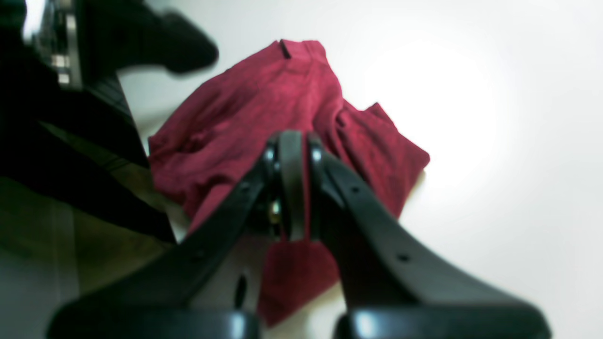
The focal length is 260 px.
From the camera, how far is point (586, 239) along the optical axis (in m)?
0.137

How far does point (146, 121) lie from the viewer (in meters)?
0.316

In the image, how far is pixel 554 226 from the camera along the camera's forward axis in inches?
5.68

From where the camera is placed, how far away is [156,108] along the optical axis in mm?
319

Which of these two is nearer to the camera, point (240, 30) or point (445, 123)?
point (445, 123)

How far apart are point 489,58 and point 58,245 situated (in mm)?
1909

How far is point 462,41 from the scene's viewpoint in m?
0.213

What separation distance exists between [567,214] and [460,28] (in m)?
0.165

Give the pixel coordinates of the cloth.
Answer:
[245, 113]

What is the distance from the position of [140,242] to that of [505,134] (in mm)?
1646

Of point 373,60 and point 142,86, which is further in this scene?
point 142,86

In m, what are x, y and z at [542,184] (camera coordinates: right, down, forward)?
(0.145, 0.009, 0.154)

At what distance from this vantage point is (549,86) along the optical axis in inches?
6.95

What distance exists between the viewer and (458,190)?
0.552 feet

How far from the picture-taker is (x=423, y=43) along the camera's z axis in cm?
22.4

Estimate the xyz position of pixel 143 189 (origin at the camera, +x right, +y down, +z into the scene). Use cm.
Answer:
(-89.8, 10.8, 145.4)

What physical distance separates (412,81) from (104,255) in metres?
1.788

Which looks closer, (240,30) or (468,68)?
(468,68)
